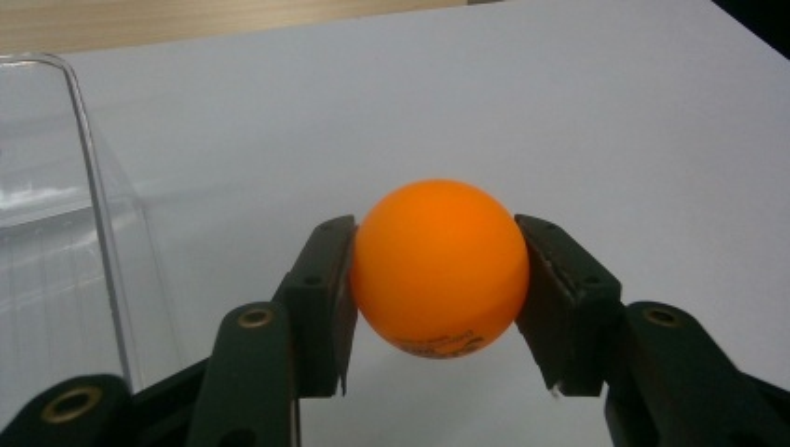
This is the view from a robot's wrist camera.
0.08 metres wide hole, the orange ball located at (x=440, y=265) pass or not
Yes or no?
Yes
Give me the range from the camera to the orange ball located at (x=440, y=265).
2.6 inches
